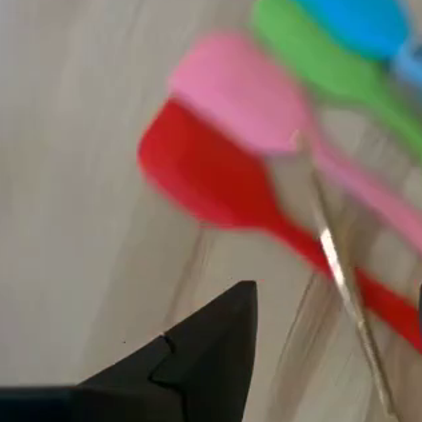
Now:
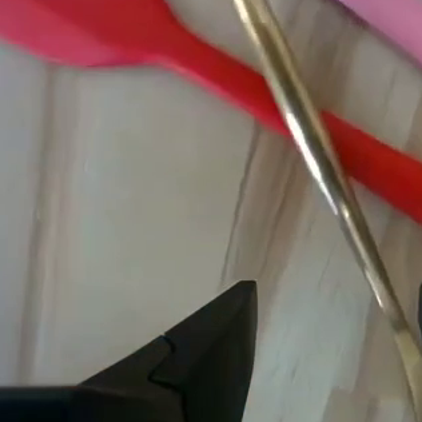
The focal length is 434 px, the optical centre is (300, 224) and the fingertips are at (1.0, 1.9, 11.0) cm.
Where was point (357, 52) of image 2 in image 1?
[378, 236]
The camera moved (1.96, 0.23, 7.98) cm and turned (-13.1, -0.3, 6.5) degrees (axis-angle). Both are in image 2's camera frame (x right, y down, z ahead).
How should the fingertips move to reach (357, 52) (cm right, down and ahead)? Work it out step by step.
Match in image 1: (378, 236)
Lens distortion: small
Corrected for the turn = (378, 236) rotated by (13.1, 0.3, -6.5) degrees = (377, 126)
Shift in y = 126 − 52 = 74 px
Pixels from centre = 126 − 224 = -98 px
Depth = (focal length × move down − pixels from centre × move ahead) ÷ shift = (434 × 0.23 − (-98) × 7.98) ÷ 74 = (99.82 − (-782.04)) ÷ 74 = 881.86 ÷ 74 = 11.9 cm
Right of the camera = (x − centre x) × depth ÷ focal length = (357 − 300) × 11.9 ÷ 434 = 1.6 cm
Down from the camera = (y − centre y) × depth ÷ focal length = (52 − 224) × 11.9 ÷ 434 = -4.7 cm
Offset = (right, down, depth) − fingertips = (1.6, -4.7, 11.9) − (1.0, 1.9, 11.0) = (0.6, -6.6, 0.9) cm
Would closing now pinch that exact spot? no
